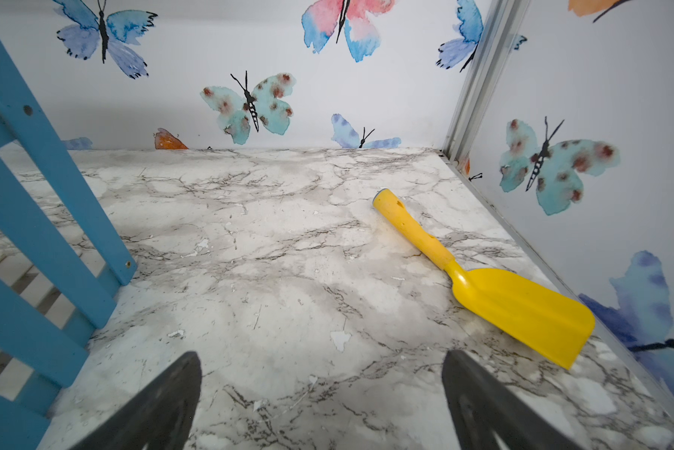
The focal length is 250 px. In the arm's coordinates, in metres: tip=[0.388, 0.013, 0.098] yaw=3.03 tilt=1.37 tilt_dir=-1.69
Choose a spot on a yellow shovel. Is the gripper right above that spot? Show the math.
Yellow shovel: pixel (540, 316)
Where the gripper would land: (310, 440)
Error right in the picture ≈ 0.180 m
Error up in the picture ≈ 0.073 m
Picture right, in the arm's axes = (cos(yaw), sin(yaw)) = (cos(3.03), sin(3.03)) = (-0.994, 0.111)
Picture up, in the arm's axes = (-sin(yaw), cos(yaw)) = (-0.111, -0.994)
Move = error right · picture right + error up · picture up = 0.180 · (-0.994, 0.111) + 0.073 · (-0.111, -0.994) = (-0.187, -0.053) m
Goal = tip + move = (0.388, 0.013) + (-0.187, -0.053) = (0.201, -0.040) m
Distance to move = √((-0.187)² + (-0.053)²) = 0.194 m
Lined up (within 0.02 m)? 0.194 ≥ 0.02, so no
